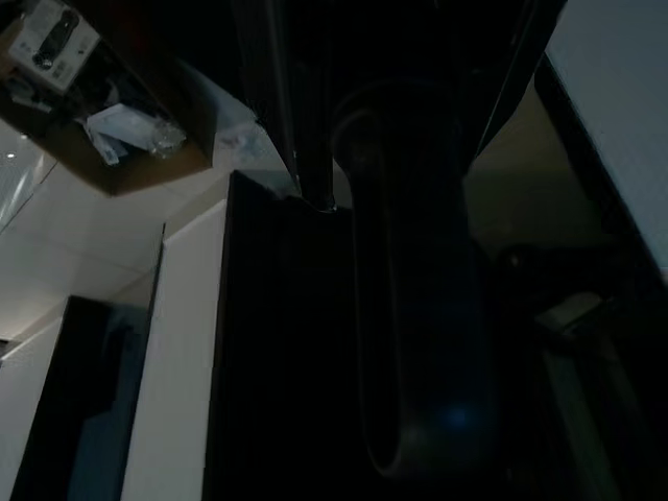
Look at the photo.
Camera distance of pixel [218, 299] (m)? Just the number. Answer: 0.967
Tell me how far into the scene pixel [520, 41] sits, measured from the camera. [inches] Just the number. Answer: 2.4
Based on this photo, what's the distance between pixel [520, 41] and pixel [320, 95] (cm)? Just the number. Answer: 3.1
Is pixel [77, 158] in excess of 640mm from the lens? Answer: Yes
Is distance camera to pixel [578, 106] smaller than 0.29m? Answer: No
